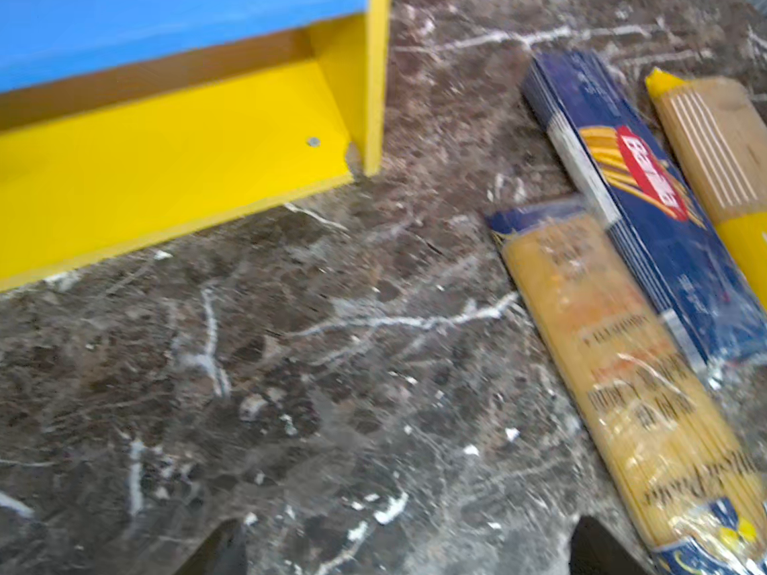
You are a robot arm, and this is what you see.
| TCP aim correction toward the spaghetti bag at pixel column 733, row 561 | right by 17.4 centimetres, then down by 14.0 centimetres |
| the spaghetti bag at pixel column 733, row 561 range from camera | 23.7 centimetres |
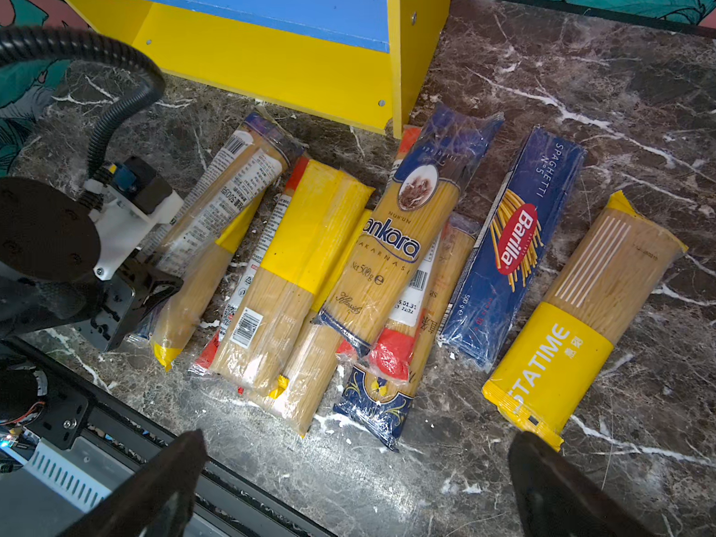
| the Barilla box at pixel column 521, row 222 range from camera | 34.4 centimetres |
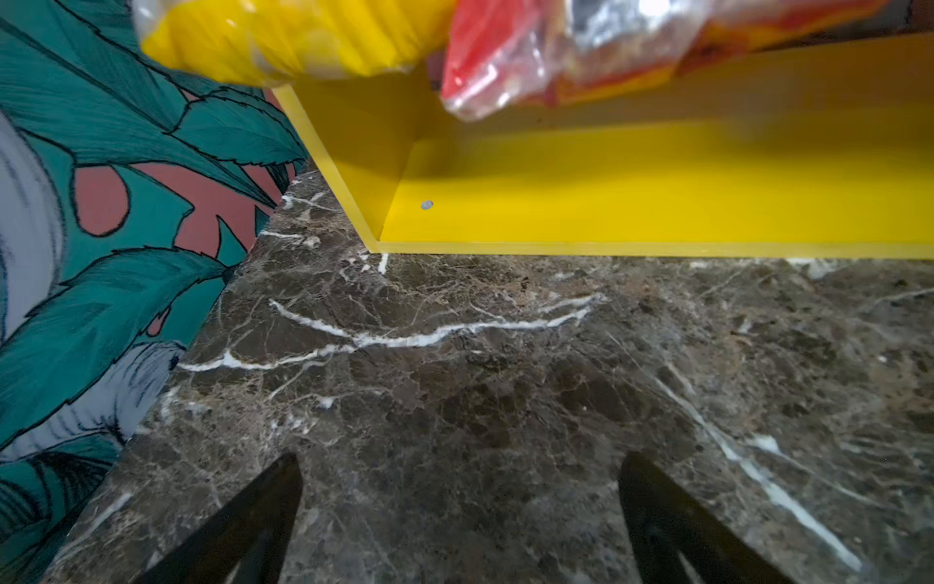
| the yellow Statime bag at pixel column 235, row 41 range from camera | 7.9 centimetres |
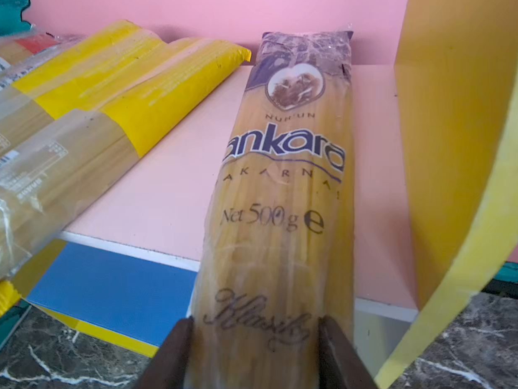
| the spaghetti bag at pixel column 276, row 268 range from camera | 9.0 centimetres |
